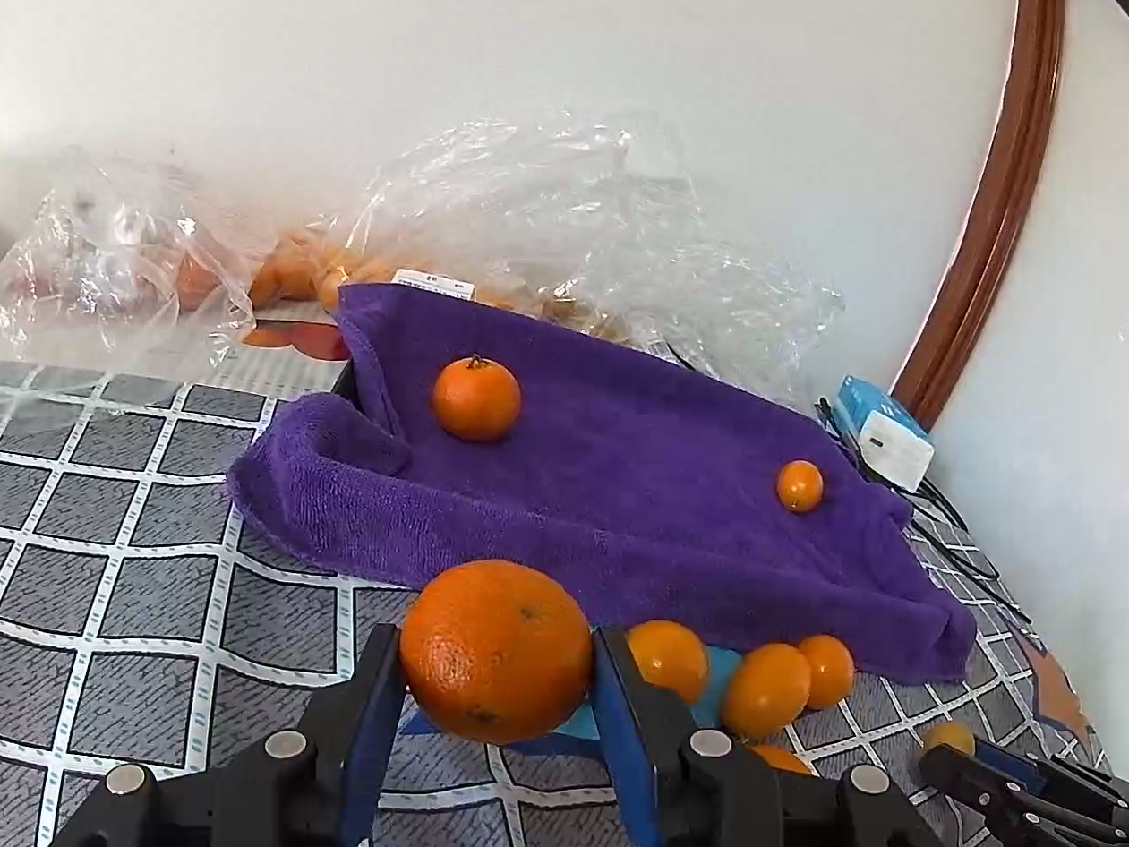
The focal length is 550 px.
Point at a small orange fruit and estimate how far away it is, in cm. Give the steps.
Location: (477, 397)
Endpoints: (434, 384), (518, 414)
Apparent size = √((518 - 434)² + (414 - 384)²) = 89 px
True size ≈ 4.1 cm
Distance = focal length × true size / apparent size = 550 × 4.1 / 89 = 25.3 cm
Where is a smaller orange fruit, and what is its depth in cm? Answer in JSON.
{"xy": [830, 663], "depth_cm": 18.3}
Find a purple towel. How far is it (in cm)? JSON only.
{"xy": [631, 477], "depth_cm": 28.3}
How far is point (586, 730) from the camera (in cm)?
16.1
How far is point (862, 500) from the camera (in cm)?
30.3
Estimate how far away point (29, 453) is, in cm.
16.6
